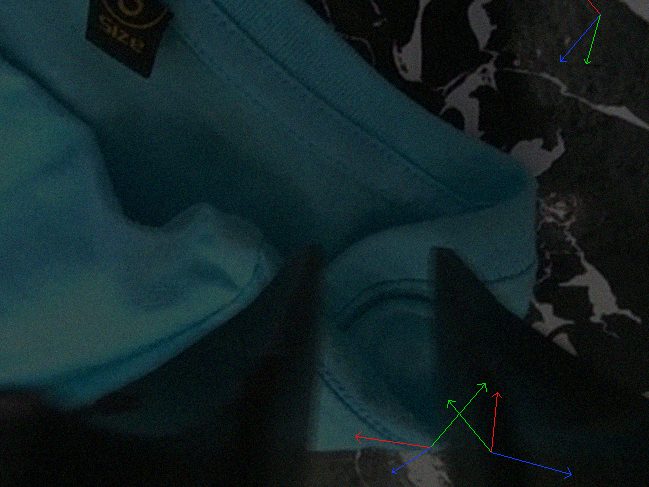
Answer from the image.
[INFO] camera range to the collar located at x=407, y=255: 15.4 cm.
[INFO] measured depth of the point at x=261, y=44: 14.0 cm.
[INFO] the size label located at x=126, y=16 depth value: 13.6 cm.
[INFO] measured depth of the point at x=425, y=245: 15.2 cm.
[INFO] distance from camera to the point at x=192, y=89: 14.7 cm.
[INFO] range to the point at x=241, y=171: 15.5 cm.
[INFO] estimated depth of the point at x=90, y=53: 14.5 cm.
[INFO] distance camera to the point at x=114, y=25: 13.7 cm.
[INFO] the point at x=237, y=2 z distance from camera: 13.7 cm.
